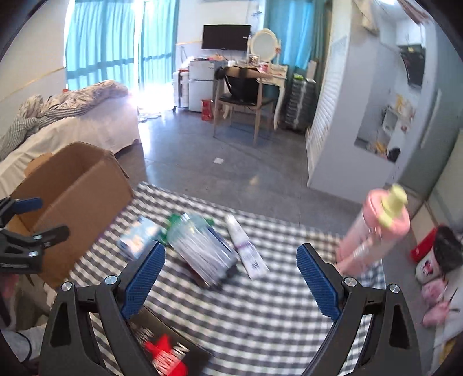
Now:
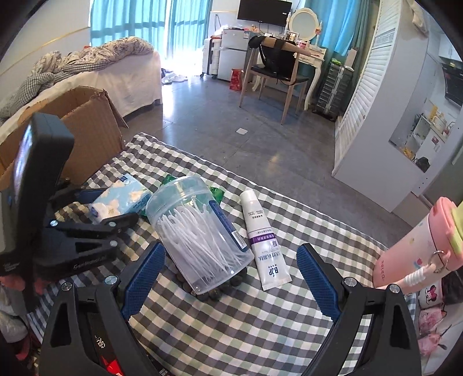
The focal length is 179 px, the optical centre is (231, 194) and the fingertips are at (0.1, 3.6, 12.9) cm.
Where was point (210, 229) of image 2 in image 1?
[211, 244]
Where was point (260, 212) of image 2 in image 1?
[240, 229]
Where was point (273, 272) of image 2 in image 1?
[255, 266]
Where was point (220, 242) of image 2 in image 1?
[218, 251]
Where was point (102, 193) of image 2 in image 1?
[125, 231]
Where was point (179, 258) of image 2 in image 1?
[194, 264]
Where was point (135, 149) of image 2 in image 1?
[142, 197]
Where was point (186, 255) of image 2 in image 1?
[198, 261]
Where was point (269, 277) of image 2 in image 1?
[253, 270]
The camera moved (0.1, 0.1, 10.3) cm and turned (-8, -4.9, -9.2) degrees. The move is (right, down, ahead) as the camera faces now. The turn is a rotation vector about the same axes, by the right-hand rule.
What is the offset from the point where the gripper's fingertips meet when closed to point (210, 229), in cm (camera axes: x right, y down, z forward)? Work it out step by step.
In image 1: (211, 244)
Lens distortion: too large to triangulate
Depth by eye ~ 13.0 cm
Right of the camera = (x - centre x) * depth / focal length = (210 - 231) * 13.0 / 179 = -1.5 cm
Down from the camera = (y - centre y) * depth / focal length = (229 - 194) * 13.0 / 179 = 2.5 cm
From the fingertips = (right, down, depth) - fingertips = (-1.5, 2.5, 13.0) - (0.1, 3.6, 12.9) = (-1.6, -1.1, 0.1) cm
Would closing now pinch that exact spot? yes
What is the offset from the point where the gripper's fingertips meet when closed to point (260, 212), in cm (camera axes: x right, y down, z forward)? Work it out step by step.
In image 1: (240, 229)
Lens distortion: small
With the camera's turn undone = (240, 229) rotated by (8, 4.9, 9.2) degrees = (251, 206)
Shift in x = 251 - 260 = -9 px, too small to triangulate
Depth by eye ~ 20.1 cm
Right of the camera = (x - centre x) * depth / focal length = (260 - 231) * 20.1 / 179 = 3.3 cm
Down from the camera = (y - centre y) * depth / focal length = (212 - 194) * 20.1 / 179 = 2.0 cm
From the fingertips = (right, down, depth) - fingertips = (3.3, 2.0, 20.1) - (0.1, 3.6, 12.9) = (3.2, -1.6, 7.2) cm
Would closing now pinch that exact spot? no
